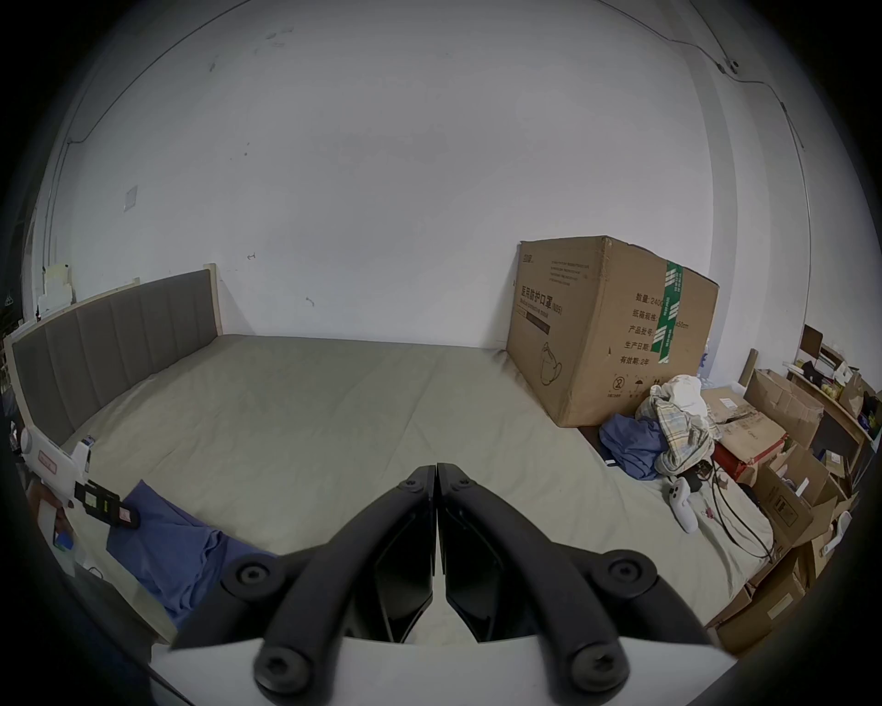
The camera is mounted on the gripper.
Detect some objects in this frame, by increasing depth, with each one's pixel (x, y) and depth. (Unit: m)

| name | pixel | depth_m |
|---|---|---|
| blue crumpled cloth | [635, 445] | 0.482 |
| large brown cardboard box | [596, 322] | 0.540 |

